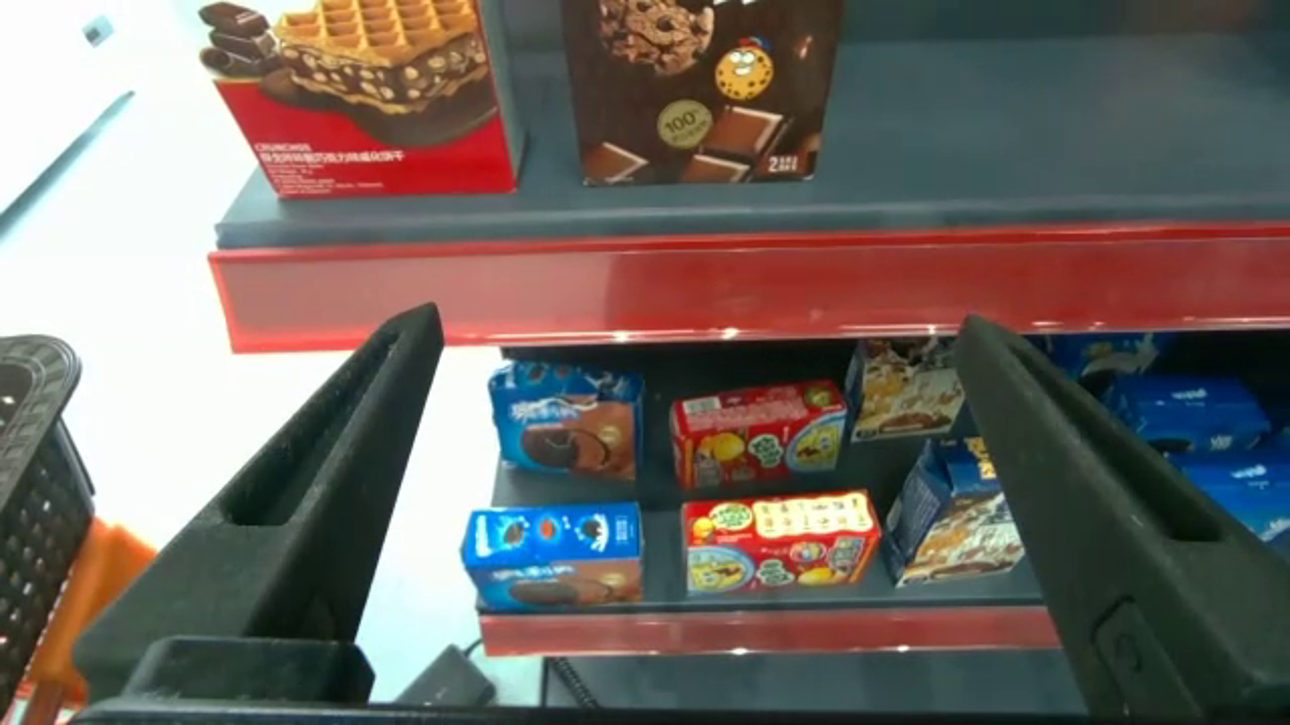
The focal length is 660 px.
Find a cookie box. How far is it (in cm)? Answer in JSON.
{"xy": [772, 542], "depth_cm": 49.8}
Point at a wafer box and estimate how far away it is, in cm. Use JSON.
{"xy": [359, 81], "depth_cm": 22.3}
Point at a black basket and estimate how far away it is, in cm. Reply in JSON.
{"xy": [47, 506], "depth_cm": 28.7}
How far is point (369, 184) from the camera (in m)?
0.251
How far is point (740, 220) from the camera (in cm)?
24.7
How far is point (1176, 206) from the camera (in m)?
0.242
